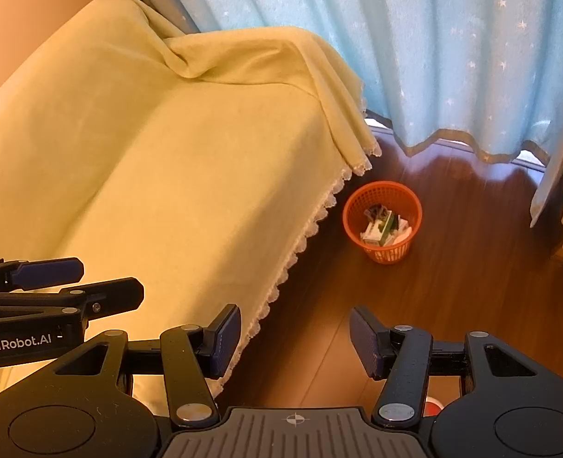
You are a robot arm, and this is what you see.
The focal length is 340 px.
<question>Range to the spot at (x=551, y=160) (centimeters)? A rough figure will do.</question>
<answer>The depth is 67cm.</answer>
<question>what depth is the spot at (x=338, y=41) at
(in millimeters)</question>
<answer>It's about 879mm away.</answer>
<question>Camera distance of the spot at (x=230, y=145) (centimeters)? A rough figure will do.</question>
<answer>86cm.</answer>
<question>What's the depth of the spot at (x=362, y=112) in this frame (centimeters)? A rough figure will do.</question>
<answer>93cm, roughly.</answer>
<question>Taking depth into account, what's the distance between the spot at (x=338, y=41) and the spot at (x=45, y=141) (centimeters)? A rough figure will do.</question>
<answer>About 86cm apart.</answer>
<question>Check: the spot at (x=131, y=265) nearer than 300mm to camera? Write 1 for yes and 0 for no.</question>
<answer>0</answer>
